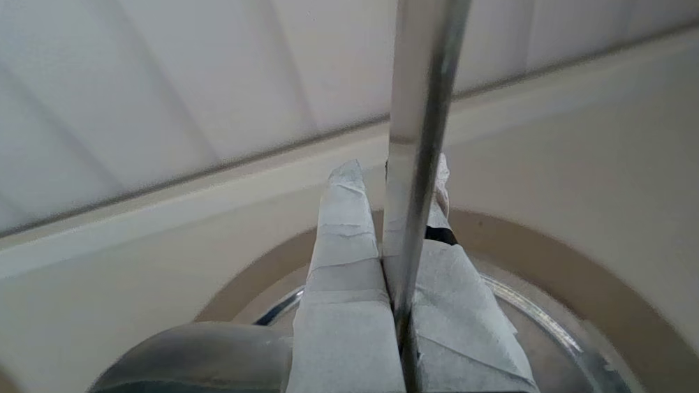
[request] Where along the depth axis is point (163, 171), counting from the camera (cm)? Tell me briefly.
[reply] About 32.6 centimetres.
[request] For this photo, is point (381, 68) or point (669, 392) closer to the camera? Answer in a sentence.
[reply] It looks like point (669, 392) is nearer.
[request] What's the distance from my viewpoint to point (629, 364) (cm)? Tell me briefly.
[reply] 23.3 centimetres, roughly.
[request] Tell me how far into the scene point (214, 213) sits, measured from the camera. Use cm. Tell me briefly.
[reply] Roughly 33.0 centimetres.
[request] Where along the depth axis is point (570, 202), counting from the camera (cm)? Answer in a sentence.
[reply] I'd say 29.5 centimetres.
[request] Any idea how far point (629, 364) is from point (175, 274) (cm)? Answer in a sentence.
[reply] They're about 27.8 centimetres apart.
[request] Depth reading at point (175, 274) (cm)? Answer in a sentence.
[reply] It's roughly 30.8 centimetres from the lens.
